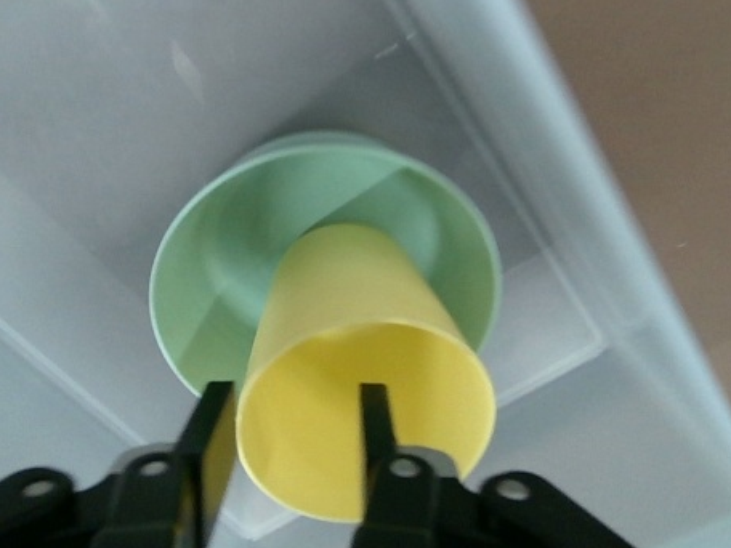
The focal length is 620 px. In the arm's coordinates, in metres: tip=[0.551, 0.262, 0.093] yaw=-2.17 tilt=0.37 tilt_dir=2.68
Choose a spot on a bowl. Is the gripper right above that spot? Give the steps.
Bowl: at (273, 233)
Spot straight below the gripper: (295, 282)
Error right in the image: about -0.009 m
Error up in the image: about -0.004 m
Image right, in the arm's axes = (cos(yaw), sin(yaw)) = (cos(-2.17), sin(-2.17)) = (-0.564, -0.826)
Image up, in the arm's axes = (-sin(yaw), cos(yaw)) = (0.826, -0.564)
Move = error right * image right + error up * image up = -0.009 * (-0.564, -0.826) + (-0.004) * (0.826, -0.564) = (0.002, 0.010) m
New position = tip + move = (0.551, 0.262) + (0.002, 0.010) = (0.553, 0.272) m
Length of the move = sqrt(0.002^2 + 0.010^2) = 0.010 m
Lined up (within 0.02 m)? 0.010 < 0.02, so yes
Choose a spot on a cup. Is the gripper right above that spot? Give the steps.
Cup: at (355, 345)
Spot straight below the gripper: (295, 282)
Error right in the image: about 0.022 m
Error up in the image: about -0.036 m
Image right, in the arm's axes = (cos(yaw), sin(yaw)) = (cos(-2.17), sin(-2.17)) = (-0.564, -0.826)
Image up, in the arm's axes = (-sin(yaw), cos(yaw)) = (0.826, -0.564)
Move = error right * image right + error up * image up = 0.022 * (-0.564, -0.826) + (-0.036) * (0.826, -0.564) = (-0.042, 0.002) m
New position = tip + move = (0.551, 0.262) + (-0.042, 0.002) = (0.509, 0.264) m
Length of the move = sqrt((-0.042)^2 + 0.002^2) = 0.042 m
Lined up (within 0.02 m)? 0.042 >= 0.02, so no
